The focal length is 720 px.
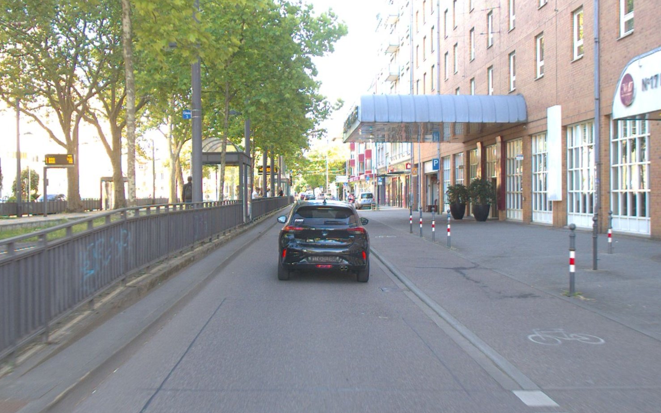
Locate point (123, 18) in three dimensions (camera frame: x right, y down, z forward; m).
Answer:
(-3.55, -3.06, 12.25)

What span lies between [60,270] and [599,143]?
2181cm

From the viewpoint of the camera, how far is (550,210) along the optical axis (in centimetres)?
2995

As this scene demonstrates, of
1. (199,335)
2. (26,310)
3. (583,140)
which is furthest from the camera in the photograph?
(583,140)

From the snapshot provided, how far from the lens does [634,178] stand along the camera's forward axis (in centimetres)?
2351

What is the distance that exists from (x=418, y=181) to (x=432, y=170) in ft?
24.4

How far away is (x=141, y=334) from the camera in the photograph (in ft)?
24.4

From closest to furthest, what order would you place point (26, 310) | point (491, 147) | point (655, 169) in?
point (26, 310), point (655, 169), point (491, 147)

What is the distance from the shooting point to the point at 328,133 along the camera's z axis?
37876mm

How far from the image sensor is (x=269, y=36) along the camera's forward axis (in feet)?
73.3

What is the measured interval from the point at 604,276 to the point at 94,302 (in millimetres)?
8926

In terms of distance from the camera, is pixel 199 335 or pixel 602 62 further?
pixel 602 62

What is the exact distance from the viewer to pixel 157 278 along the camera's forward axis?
10.4 m

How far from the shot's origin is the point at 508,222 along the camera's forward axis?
1264 inches

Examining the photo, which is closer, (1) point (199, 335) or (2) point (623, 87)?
(1) point (199, 335)

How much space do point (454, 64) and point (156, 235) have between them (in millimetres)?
38519

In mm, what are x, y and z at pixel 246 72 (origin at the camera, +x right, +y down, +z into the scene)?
(-2622, -3978, 22401)

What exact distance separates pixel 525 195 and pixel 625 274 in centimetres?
1989

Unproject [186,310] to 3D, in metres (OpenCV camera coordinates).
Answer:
(-1.94, 1.32, 9.65)

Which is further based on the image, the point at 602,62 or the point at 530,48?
the point at 530,48

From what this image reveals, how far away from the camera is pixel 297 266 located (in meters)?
12.4

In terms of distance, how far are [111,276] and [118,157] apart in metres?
50.1

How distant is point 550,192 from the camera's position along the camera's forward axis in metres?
28.9
